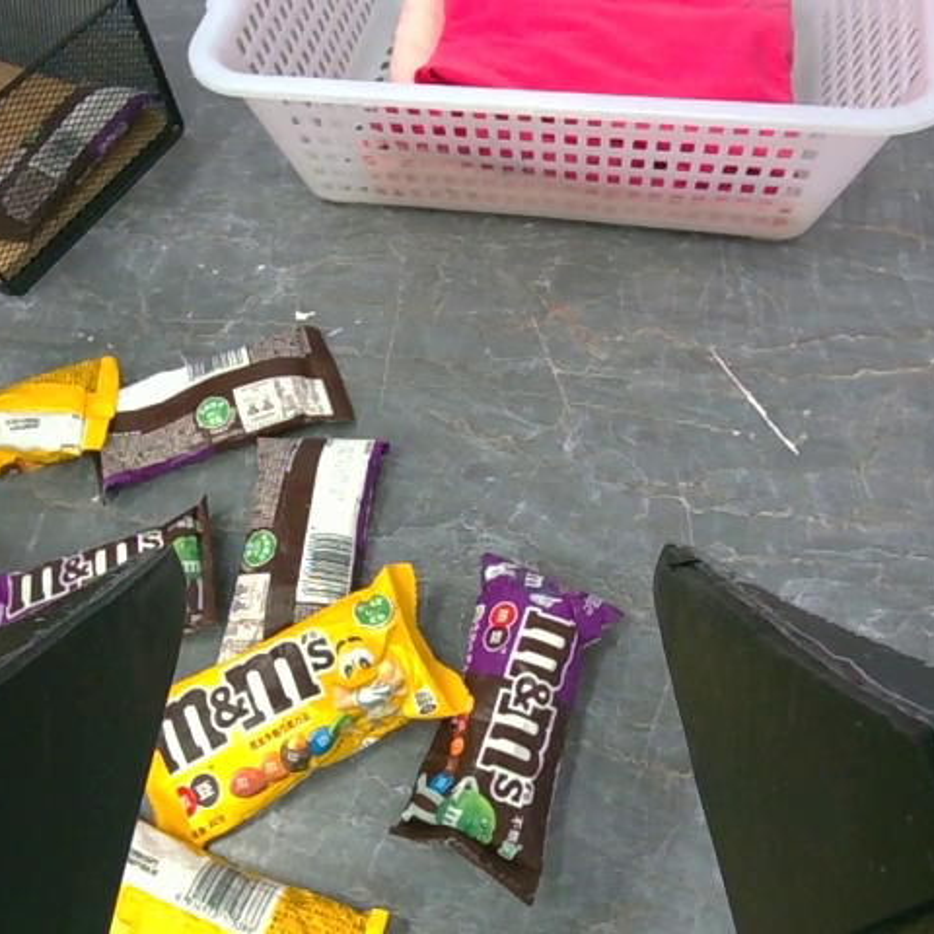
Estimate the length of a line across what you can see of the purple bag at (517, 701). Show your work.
Actual size ≈ 10.2 cm
Edge pixels: (466, 854), (557, 585)
Size in pixels = √((557 - 466)² + (854 - 585)²) = 284 px
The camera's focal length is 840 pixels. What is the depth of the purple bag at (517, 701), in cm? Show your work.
Depth = focal length · actual size / size in pixels = 840 · 10.2 / 284 = 30.2 cm
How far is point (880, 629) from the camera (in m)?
0.333
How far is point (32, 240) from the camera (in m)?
0.475
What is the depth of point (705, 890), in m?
0.293
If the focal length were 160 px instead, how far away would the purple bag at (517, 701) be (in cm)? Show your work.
Depth = focal length · actual size / size in pixels = 160 · 10.2 / 284 = 5.7 cm
